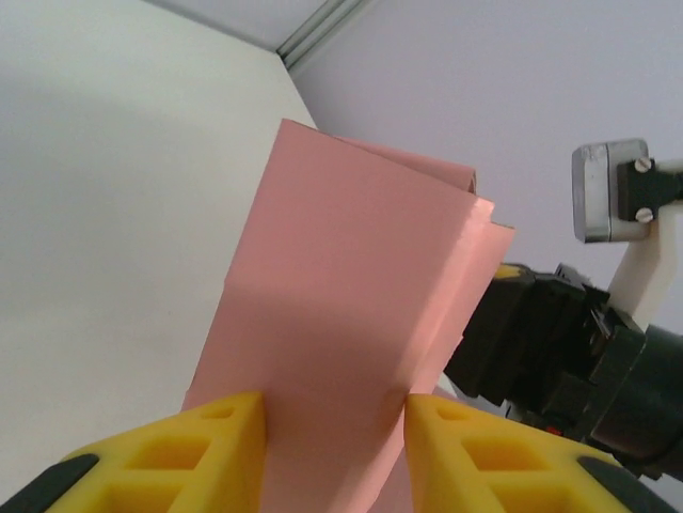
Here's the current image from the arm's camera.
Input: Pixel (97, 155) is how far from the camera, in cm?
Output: 32.1 cm
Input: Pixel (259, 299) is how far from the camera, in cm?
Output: 8.9 cm
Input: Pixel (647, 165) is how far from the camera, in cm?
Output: 16.0 cm
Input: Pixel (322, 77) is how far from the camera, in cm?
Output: 71.4 cm
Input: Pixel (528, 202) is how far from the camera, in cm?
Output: 58.6 cm
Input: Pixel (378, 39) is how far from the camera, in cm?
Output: 65.3 cm
